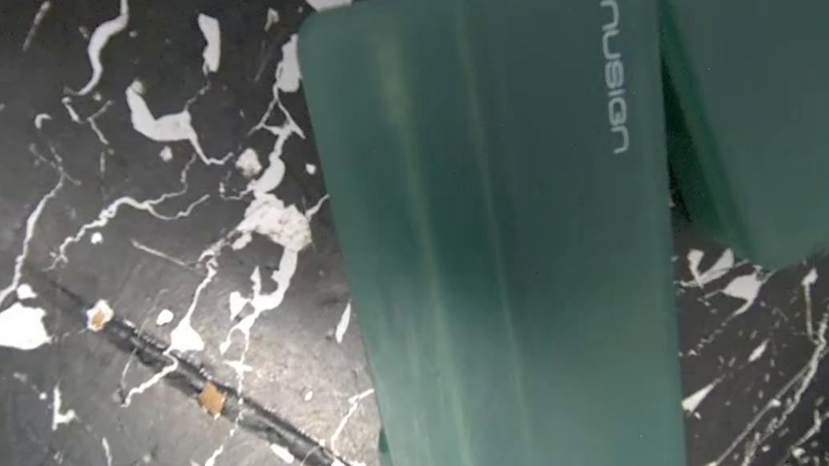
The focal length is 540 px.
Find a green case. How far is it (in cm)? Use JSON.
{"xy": [480, 88], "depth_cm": 9.9}
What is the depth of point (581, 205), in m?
0.107
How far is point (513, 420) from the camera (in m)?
0.118
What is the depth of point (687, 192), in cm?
12.9
